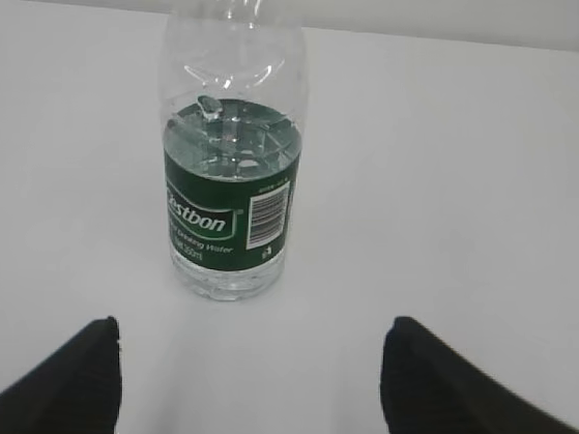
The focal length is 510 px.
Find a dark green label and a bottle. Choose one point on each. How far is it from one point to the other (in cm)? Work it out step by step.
Dark green label: pixel (227, 225), depth ≈ 21.4 cm
Bottle: pixel (229, 251), depth ≈ 22.4 cm
Gap in the image plane ≈ 1.1 cm
Depth gap = 22.4 - 21.4 = 1.0 cm
Distance = sqrt(gap in the image plane^2 + depth gap^2) = sqrt(1.1^2 + 1.0^2) = 1.5 cm
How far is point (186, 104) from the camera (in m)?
0.191
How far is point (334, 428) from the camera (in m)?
0.208
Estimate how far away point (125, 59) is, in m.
0.439
